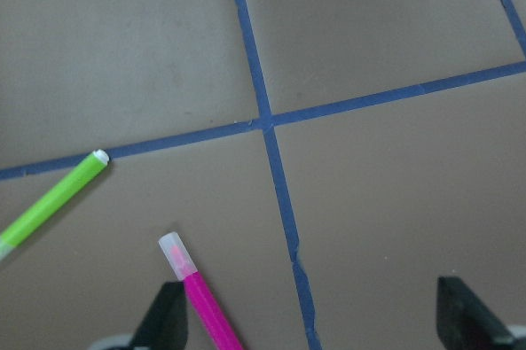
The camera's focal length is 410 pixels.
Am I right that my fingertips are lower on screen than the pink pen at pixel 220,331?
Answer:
No.
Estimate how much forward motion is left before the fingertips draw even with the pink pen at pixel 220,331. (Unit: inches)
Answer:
In the pointing direction, the distance still to close between the jaws and the pink pen at pixel 220,331 is 4.9 in.
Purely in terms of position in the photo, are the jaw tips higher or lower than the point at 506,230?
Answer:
In the photo, the jaw tips appear lower than the point at 506,230.
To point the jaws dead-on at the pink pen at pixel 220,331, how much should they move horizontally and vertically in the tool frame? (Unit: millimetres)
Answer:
To line the gripper up with the pink pen at pixel 220,331 in its own frame, it should move 54 mm to the left and 93 mm down.
